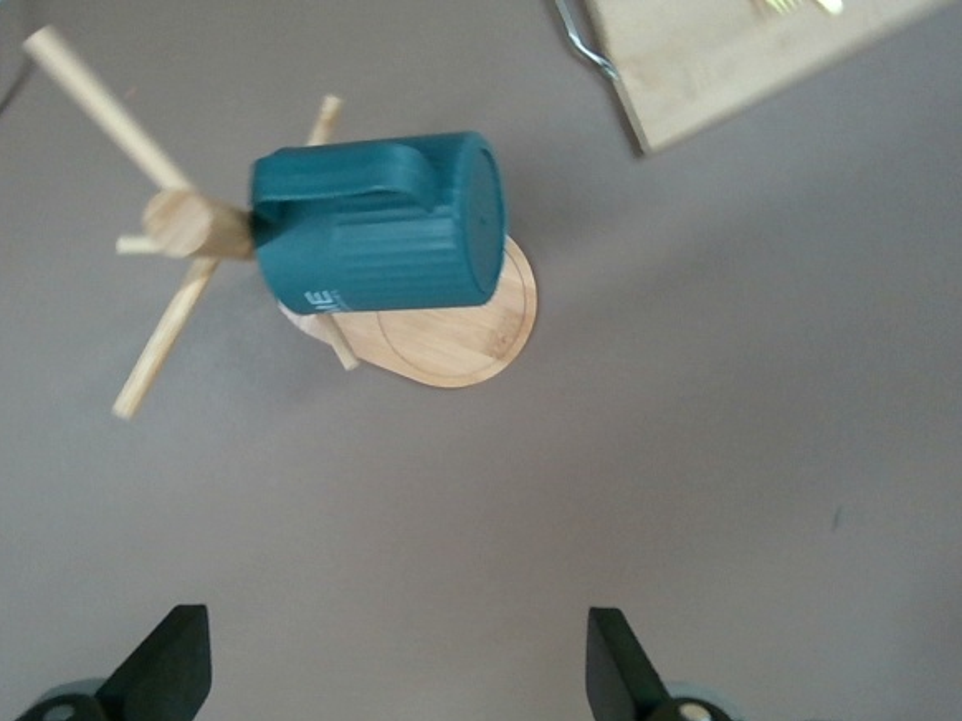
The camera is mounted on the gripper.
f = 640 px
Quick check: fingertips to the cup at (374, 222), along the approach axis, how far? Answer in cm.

Close to 11.4 centimeters.

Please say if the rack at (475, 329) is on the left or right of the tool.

Right, judging by the image.

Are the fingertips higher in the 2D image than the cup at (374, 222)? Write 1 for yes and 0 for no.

0.

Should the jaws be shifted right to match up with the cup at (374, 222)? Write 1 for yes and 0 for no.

0

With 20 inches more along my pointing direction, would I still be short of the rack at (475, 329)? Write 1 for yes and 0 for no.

0

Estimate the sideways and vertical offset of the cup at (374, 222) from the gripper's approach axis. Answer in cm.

Shift 1.6 centimeters left and 12.8 centimeters up.

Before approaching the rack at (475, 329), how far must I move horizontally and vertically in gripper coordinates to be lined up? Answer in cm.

Move 4.0 centimeters right and 9.1 centimeters up.

